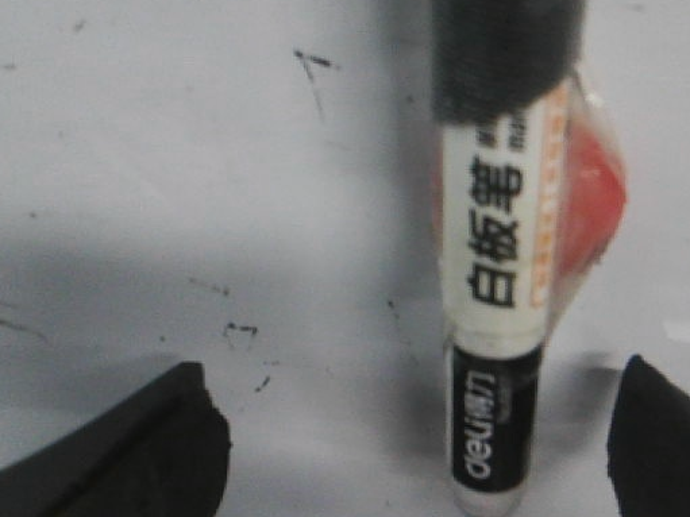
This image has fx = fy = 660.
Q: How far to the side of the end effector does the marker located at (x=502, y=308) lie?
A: 1.1 centimetres to the right
